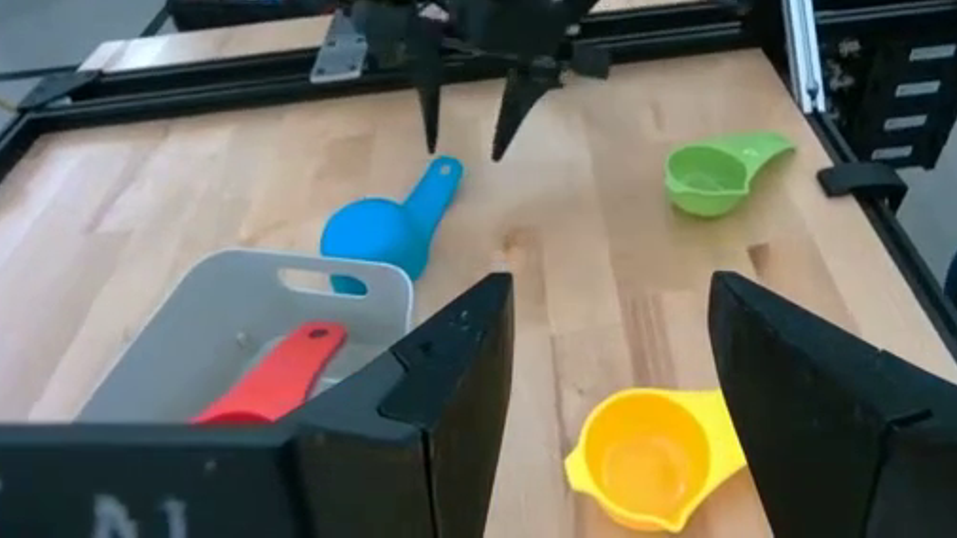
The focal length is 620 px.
Poking the yellow measuring cup seen at (654, 455) so it drifts toward the red measuring cup seen at (271, 389): right or left side, as the camera sees it? right
Does the right side of the frame lie nearer to the yellow measuring cup seen at (654, 455) than the left side does? yes
